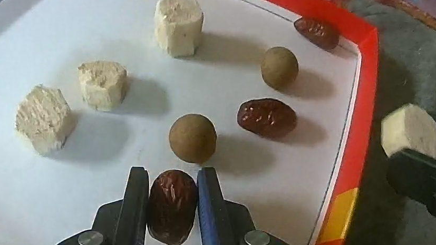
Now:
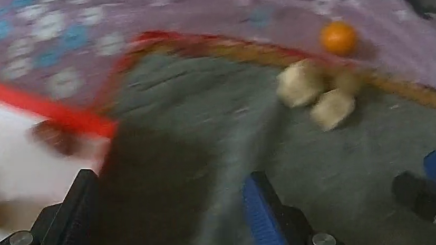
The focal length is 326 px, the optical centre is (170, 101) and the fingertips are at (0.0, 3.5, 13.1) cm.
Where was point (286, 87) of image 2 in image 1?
out of view
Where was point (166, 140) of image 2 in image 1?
[382, 54]
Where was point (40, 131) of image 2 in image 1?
[310, 21]
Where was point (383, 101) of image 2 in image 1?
out of view
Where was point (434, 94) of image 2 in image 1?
out of view
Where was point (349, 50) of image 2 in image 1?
out of view
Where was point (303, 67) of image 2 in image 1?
out of view
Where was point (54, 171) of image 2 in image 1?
[322, 57]
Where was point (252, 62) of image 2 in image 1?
[421, 21]
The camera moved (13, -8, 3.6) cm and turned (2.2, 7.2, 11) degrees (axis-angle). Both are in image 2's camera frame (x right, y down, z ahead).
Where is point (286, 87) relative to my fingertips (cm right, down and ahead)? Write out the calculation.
Same point in image 1: out of view, so can't triangulate
Depth by eye ≈ 21.1 cm
Right of the camera ≈ 7.9 cm
Down from the camera ≈ -0.9 cm
From the fingertips = (right, down, depth) − fingertips = (7.9, -0.9, 21.1) − (0.0, 3.5, 13.1) = (7.9, -4.4, 8.0) cm
If I closed now, would that point be between the fingertips? no
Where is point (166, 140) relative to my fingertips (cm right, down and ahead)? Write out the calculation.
Same point in image 1: (382, 54)
Lens distortion: too large to triangulate
Depth by eye ≈ 19.6 cm
Right of the camera = (x − centre x) × depth ÷ focal length = (166 − 170) × 19.6 ÷ 326 = -0.2 cm
Down from the camera = (y − centre y) × depth ÷ focal length = (140 − 101) × 19.6 ÷ 326 = 2.3 cm
From the fingertips = (right, down, depth) − fingertips = (-0.2, 2.3, 19.6) − (0.0, 3.5, 13.1) = (-0.2, -1.2, 6.5) cm
If I closed now, would that point be between the fingertips? no
